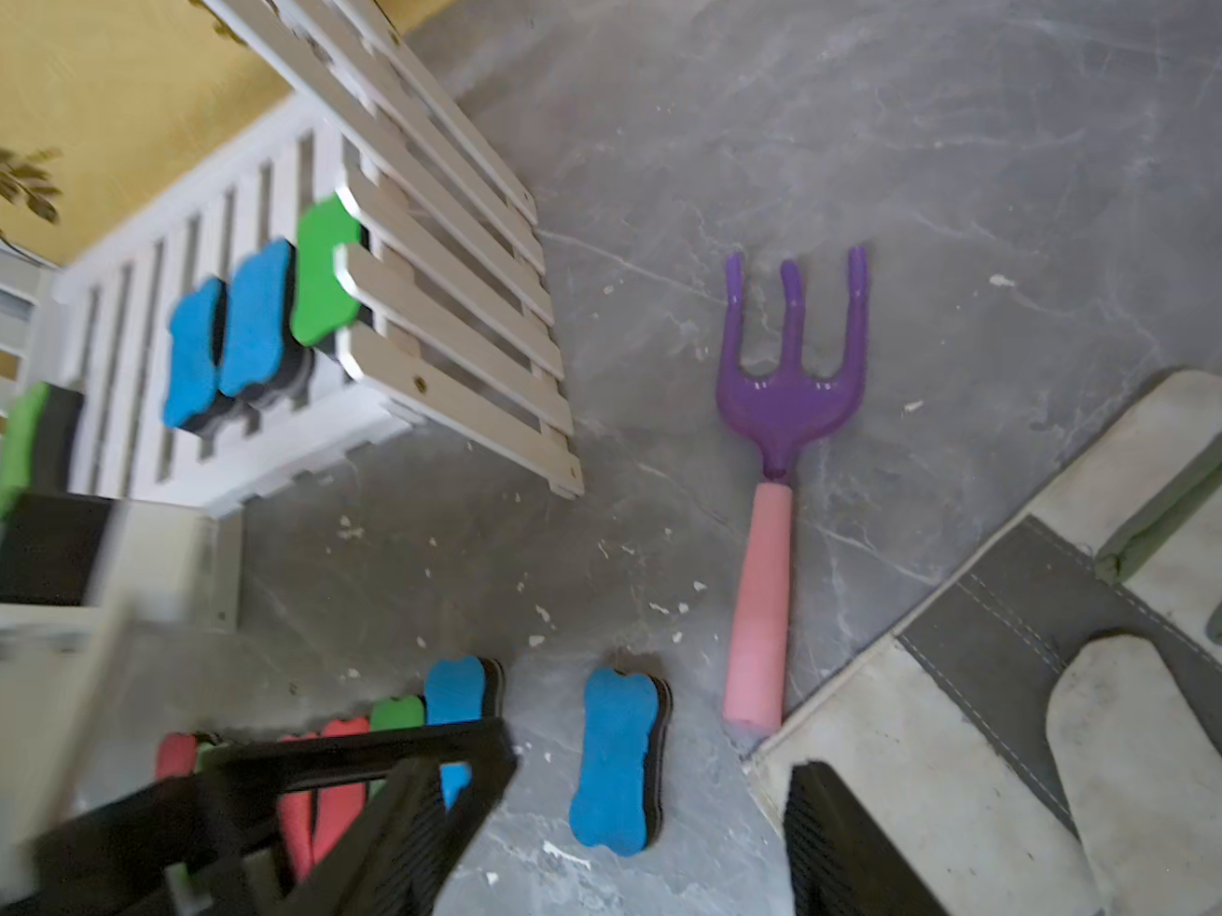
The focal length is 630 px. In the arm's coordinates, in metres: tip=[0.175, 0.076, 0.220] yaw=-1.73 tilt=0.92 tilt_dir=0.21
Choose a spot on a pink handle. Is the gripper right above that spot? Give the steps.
Pink handle: at (760, 621)
Where the gripper would land: (817, 737)
Offset right in the picture ≈ -0.017 m
Offset up in the picture ≈ 0.045 m
Picture right, in the arm's axes = (cos(yaw), sin(yaw)) = (cos(-1.73), sin(-1.73)) = (-0.159, -0.987)
Picture up, in the arm's axes = (-sin(yaw), cos(yaw)) = (0.987, -0.159)
Move = offset right * picture right + offset up * picture up = -0.017 * (-0.159, -0.987) + 0.045 * (0.987, -0.159) = (0.047, 0.010) m
Target = tip + move = (0.175, 0.076) + (0.047, 0.010) = (0.222, 0.086) m
Length of the move = sqrt(0.047^2 + 0.010^2) = 0.048 m
Lined up (within 0.02 m)? 0.048 >= 0.02, so no
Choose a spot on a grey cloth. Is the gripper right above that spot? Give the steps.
Grey cloth: at (1008, 625)
Where the gripper would land: (817, 737)
Offset right in the picture ≈ 0.078 m
Offset up in the picture ≈ 0.041 m
Picture right, in the arm's axes = (cos(yaw), sin(yaw)) = (cos(-1.73), sin(-1.73)) = (-0.159, -0.987)
Picture up, in the arm's axes = (-sin(yaw), cos(yaw)) = (0.987, -0.159)
Move = offset right * picture right + offset up * picture up = 0.078 * (-0.159, -0.987) + 0.041 * (0.987, -0.159) = (0.028, -0.084) m
Target = tip + move = (0.175, 0.076) + (0.028, -0.084) = (0.203, -0.008) m
Length of the move = sqrt(0.028^2 + (-0.084)^2) = 0.089 m
Lined up (within 0.02 m)? 0.089 >= 0.02, so no
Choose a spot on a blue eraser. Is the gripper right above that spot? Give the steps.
Blue eraser: at (623, 702)
Where the gripper would land: (817, 737)
Offset right in the picture ≈ -0.084 m
Offset up in the picture ≈ 0.013 m
Picture right, in the arm's axes = (cos(yaw), sin(yaw)) = (cos(-1.73), sin(-1.73)) = (-0.159, -0.987)
Picture up, in the arm's axes = (-sin(yaw), cos(yaw)) = (0.987, -0.159)
Move = offset right * picture right + offset up * picture up = -0.084 * (-0.159, -0.987) + 0.013 * (0.987, -0.159) = (0.026, 0.081) m
Target = tip + move = (0.175, 0.076) + (0.026, 0.081) = (0.201, 0.157) m
Length of the move = sqrt(0.026^2 + 0.081^2) = 0.085 m
Lined up (within 0.02 m)? 0.085 >= 0.02, so no
